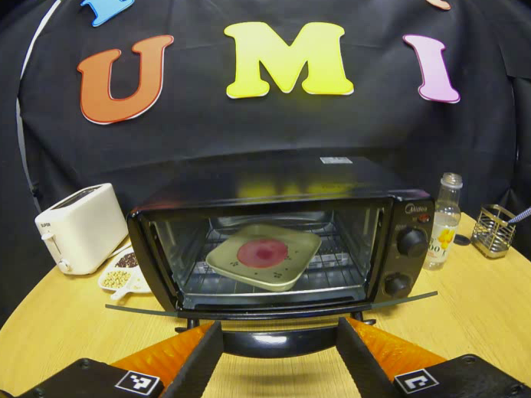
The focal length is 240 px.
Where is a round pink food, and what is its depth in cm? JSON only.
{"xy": [262, 252], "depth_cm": 37.3}
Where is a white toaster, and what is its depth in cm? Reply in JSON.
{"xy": [81, 224], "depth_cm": 38.1}
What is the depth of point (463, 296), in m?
0.309
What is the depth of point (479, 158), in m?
0.605
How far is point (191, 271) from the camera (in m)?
0.344
